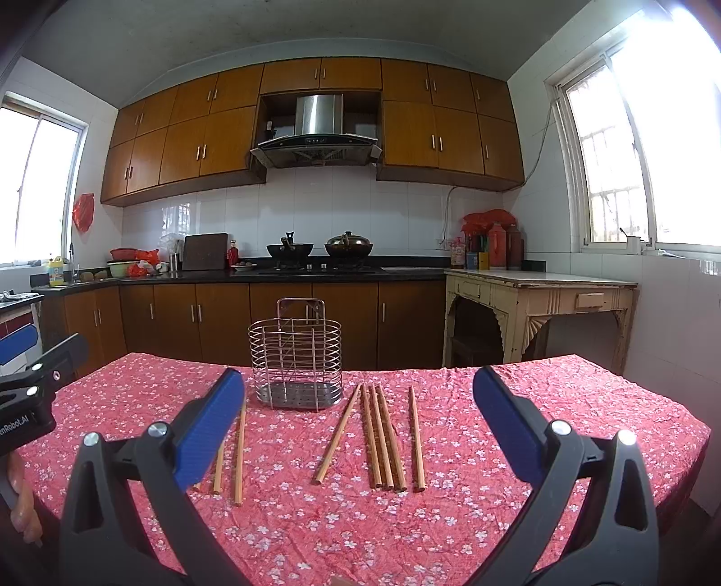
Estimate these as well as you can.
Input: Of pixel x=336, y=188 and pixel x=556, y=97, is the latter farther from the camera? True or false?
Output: False
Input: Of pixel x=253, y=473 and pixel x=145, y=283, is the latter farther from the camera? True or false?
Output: True
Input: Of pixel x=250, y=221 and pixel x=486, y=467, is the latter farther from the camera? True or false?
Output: False
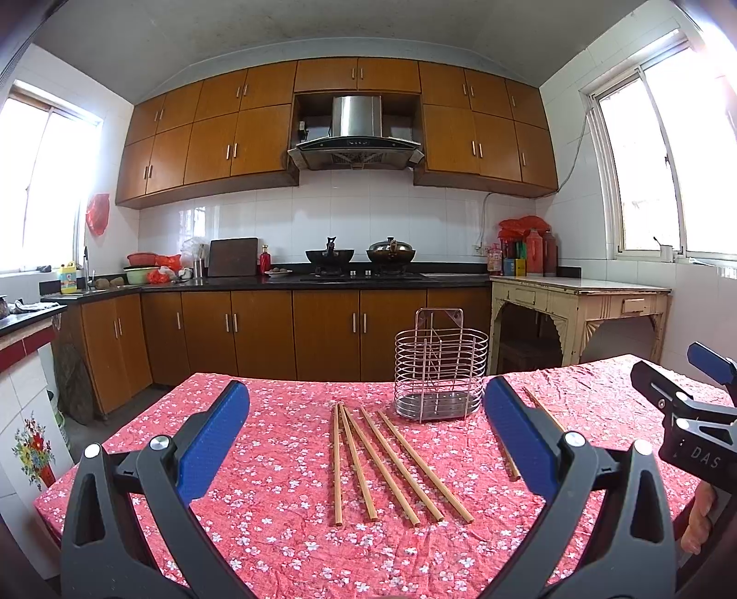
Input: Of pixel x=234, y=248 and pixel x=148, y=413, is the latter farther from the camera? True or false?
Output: False
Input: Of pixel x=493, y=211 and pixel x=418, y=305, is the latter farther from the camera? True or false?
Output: False
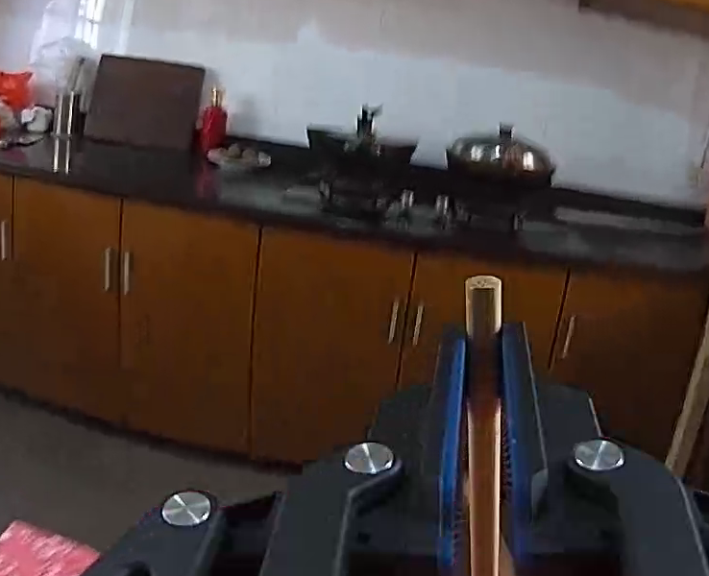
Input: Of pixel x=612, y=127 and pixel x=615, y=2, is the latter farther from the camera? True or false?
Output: False
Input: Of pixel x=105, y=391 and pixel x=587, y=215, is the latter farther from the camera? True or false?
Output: True
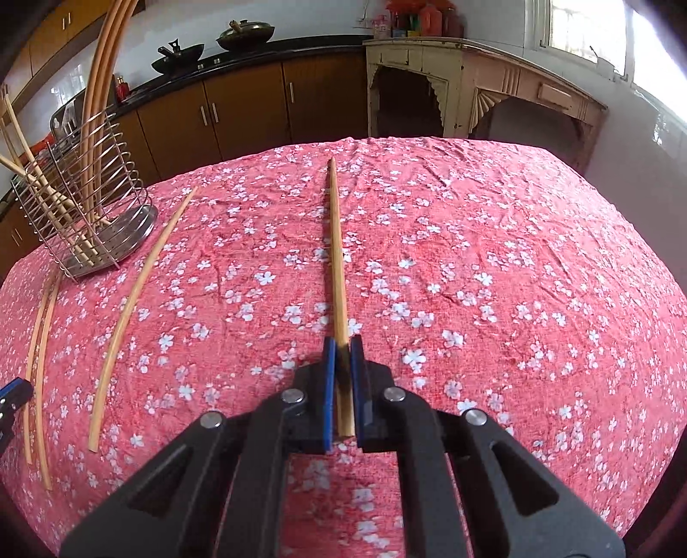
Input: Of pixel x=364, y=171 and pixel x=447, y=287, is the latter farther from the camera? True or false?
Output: False
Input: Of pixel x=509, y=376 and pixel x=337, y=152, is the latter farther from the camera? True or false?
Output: True
